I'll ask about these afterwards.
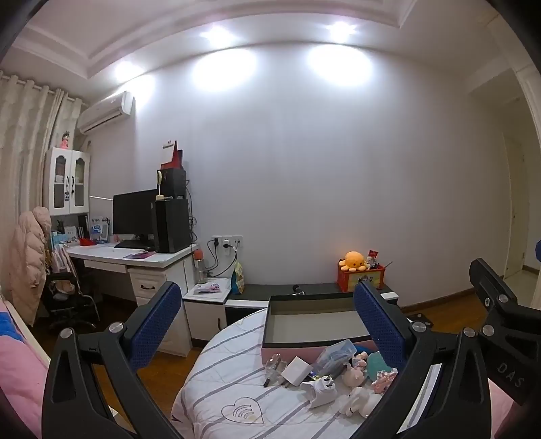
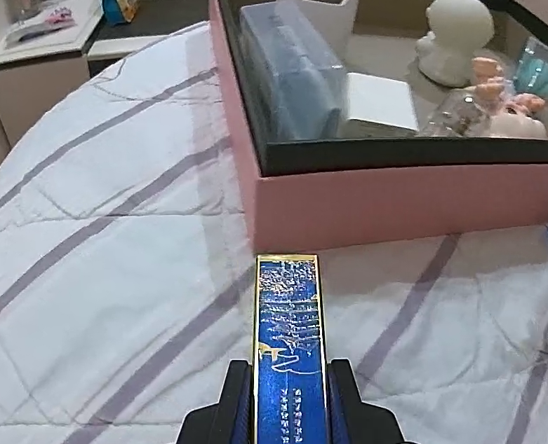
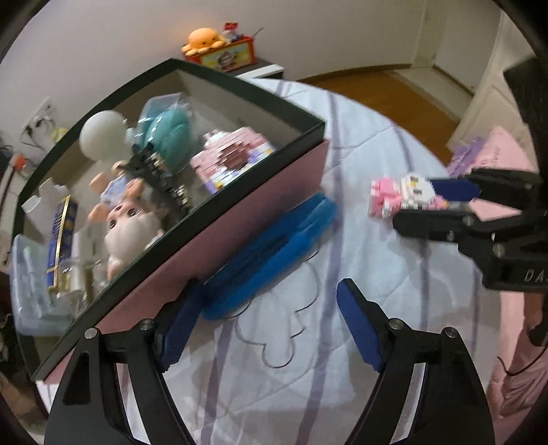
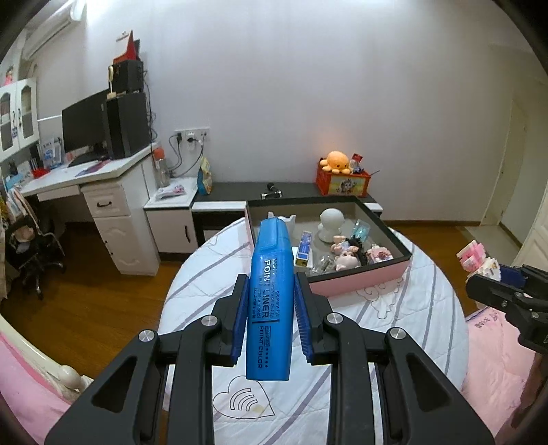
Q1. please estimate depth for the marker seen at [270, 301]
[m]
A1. 0.11

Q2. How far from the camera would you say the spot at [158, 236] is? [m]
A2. 1.19

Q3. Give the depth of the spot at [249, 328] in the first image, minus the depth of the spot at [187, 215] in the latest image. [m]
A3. -0.62

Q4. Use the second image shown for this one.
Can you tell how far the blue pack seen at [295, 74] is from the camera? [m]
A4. 0.17

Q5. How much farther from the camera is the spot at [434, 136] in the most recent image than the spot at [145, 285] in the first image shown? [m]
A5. 0.17

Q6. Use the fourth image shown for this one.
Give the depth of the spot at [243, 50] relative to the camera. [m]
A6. 0.94

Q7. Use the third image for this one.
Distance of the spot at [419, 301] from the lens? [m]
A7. 0.11

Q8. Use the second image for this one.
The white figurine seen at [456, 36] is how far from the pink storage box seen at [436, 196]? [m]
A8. 0.15

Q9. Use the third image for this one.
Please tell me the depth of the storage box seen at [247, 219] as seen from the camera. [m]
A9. 0.11

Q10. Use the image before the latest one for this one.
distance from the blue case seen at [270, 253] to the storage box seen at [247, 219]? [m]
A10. 0.03

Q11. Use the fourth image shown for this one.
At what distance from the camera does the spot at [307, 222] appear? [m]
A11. 0.49

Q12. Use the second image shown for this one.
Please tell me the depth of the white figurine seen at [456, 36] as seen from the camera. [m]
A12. 0.26

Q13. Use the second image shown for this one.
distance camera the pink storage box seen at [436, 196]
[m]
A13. 0.18

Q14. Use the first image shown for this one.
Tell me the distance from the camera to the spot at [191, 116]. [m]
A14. 1.52

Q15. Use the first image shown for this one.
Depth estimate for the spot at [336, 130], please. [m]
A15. 1.43

